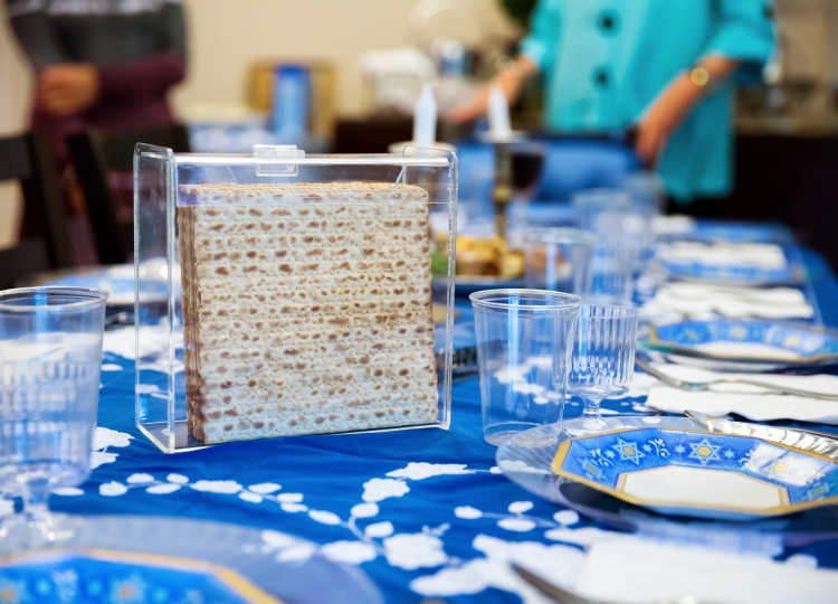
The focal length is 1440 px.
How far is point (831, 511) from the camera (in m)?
0.931
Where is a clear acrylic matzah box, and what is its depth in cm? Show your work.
Pixel: (293, 294)
Endpoints: (136, 319), (451, 267)
Size in the image = √((451 - 136)² + (319 - 267)²) = 319 px
Real size ≈ 23.2 cm
Distance from the camera = focal length · real size / size in the image = 1440 · 23.2 / 319 = 104.7 cm
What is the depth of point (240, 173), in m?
1.035
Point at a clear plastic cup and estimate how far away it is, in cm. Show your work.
Pixel: (523, 357)
Endpoints: (513, 435), (531, 290)
Size in the image = √((531 - 513)² + (435 - 290)²) = 146 px
Real size ≈ 10.6 cm
Distance from the camera = focal length · real size / size in the image = 1440 · 10.6 / 146 = 104.5 cm
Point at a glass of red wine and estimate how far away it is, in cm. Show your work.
Pixel: (526, 168)
Endpoints: (522, 200), (529, 141)
Size in the image = √((529 - 522)² + (200 - 141)²) = 59 px
Real size ≈ 7.5 cm
Distance from the camera = focal length · real size / size in the image = 1440 · 7.5 / 59 = 183.1 cm
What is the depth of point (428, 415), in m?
1.086
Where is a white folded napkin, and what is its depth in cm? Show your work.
Pixel: (729, 302)
Endpoints: (646, 302), (811, 307)
Size in the image = √((811 - 646)² + (307 - 302)²) = 165 px
Real size ≈ 17.7 cm
Distance from the camera = focal length · real size / size in the image = 1440 · 17.7 / 165 = 154.5 cm
